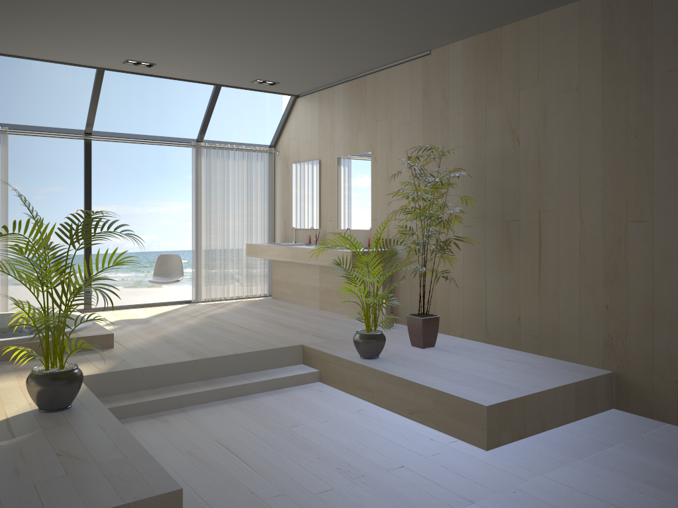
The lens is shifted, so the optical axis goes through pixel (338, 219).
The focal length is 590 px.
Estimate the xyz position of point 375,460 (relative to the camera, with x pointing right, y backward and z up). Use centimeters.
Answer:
(20, -330, -136)

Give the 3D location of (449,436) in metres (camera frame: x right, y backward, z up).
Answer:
(0.69, -3.67, -1.36)

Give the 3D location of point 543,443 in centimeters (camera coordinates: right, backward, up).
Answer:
(124, -355, -136)

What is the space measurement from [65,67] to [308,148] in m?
11.7

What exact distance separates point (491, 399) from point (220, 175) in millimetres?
5177

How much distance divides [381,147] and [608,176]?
8.69ft

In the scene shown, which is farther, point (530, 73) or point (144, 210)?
point (144, 210)

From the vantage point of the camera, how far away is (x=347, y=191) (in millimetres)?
6894

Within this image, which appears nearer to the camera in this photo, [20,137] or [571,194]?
[571,194]

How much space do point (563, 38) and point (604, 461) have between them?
3.04 metres

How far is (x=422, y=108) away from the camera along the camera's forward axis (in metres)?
5.85

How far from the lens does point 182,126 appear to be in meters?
17.5

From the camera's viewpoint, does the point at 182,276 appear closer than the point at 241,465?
No

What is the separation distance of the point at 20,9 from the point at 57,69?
12865 mm

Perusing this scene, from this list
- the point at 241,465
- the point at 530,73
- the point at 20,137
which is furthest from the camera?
the point at 20,137

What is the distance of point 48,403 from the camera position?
10.8 feet

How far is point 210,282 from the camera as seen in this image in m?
7.68

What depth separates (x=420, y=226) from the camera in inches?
209

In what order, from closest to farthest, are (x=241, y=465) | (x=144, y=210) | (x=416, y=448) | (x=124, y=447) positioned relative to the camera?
(x=124, y=447) < (x=241, y=465) < (x=416, y=448) < (x=144, y=210)

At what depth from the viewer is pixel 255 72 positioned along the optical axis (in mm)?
6596

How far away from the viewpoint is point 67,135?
6.69 m

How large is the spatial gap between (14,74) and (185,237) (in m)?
6.27

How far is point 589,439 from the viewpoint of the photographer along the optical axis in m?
3.61
